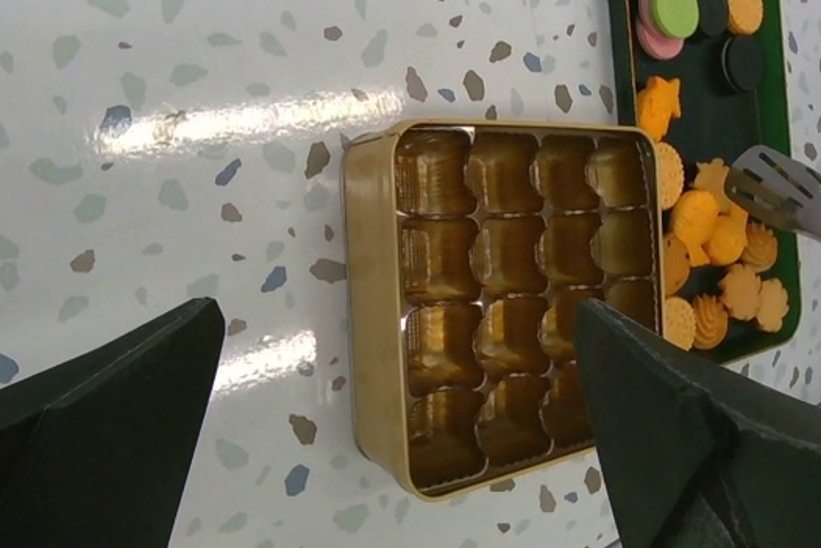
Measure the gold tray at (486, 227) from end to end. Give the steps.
True size ≈ 17.8 cm
Endpoints: (498, 122), (513, 473)
Size in pixels = √((513 - 498)² + (473 - 122)²) = 351 px
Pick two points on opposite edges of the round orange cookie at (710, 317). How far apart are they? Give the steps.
True size ≈ 3.9 cm
Endpoints: (710, 295), (710, 348)
Size in pixels = 348 - 295 = 53 px
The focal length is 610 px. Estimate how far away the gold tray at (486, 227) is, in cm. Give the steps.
Distance = focal length · true size / size in pixels = 610 · 17.8 / 351 = 30.9 cm
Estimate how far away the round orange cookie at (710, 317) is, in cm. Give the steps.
Distance = focal length · true size / size in pixels = 610 · 3.9 / 53 = 44.9 cm
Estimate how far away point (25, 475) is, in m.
0.074
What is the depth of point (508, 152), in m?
0.326
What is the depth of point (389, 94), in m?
0.340
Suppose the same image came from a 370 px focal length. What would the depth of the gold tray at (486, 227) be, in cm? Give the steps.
Distance = focal length · true size / size in pixels = 370 · 17.8 / 351 = 18.8 cm
